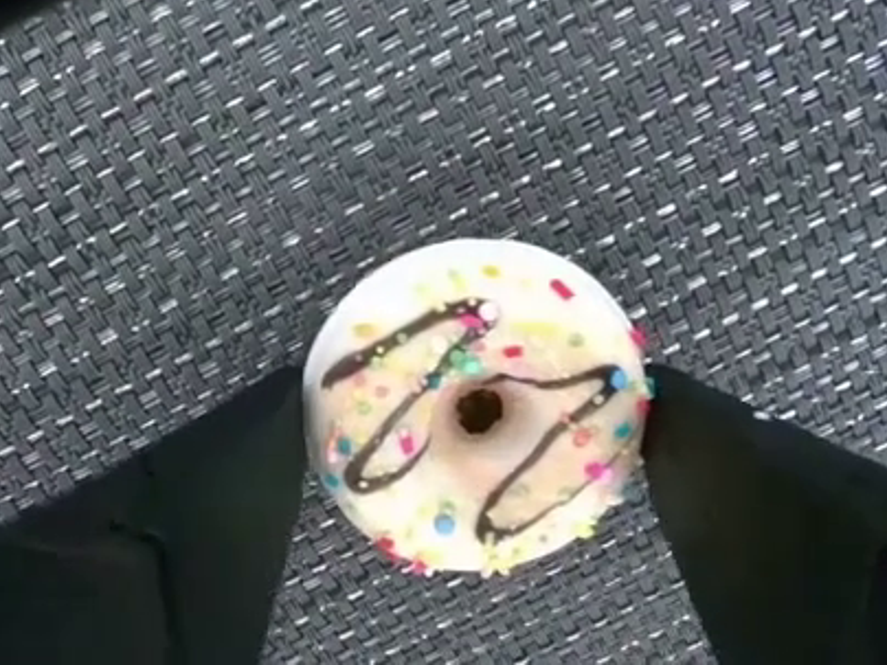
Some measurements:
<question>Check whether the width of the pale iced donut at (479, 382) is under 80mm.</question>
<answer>Yes</answer>
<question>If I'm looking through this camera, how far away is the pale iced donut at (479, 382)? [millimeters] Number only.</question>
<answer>96</answer>
